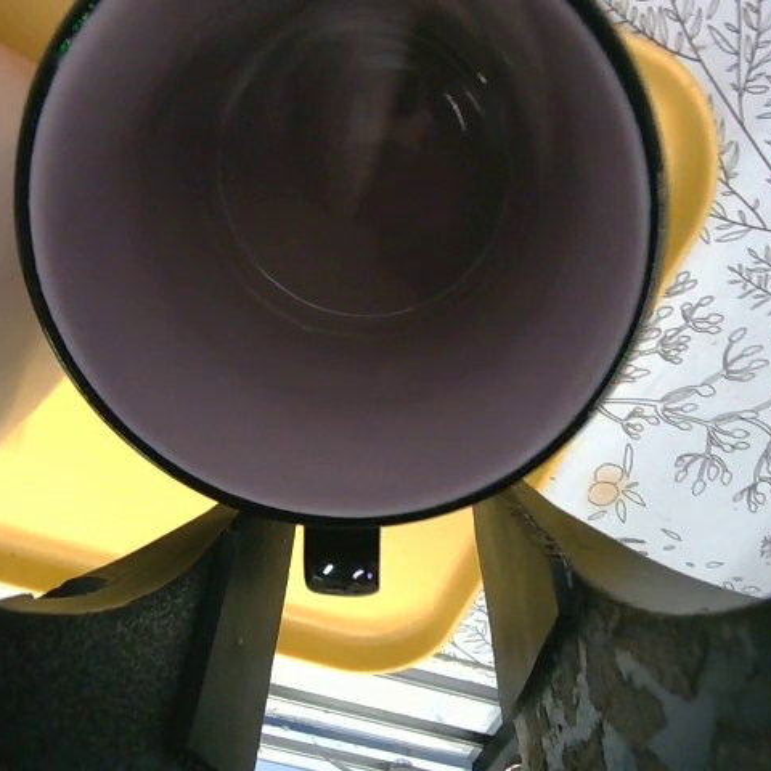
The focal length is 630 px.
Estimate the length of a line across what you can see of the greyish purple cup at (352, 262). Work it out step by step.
Physical span ≈ 7.2 cm
Endpoints: (26, 262), (649, 262)
Apparent span = 649 - 26 = 623 px
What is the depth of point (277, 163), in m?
0.145
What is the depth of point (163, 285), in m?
0.104
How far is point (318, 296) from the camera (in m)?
0.154
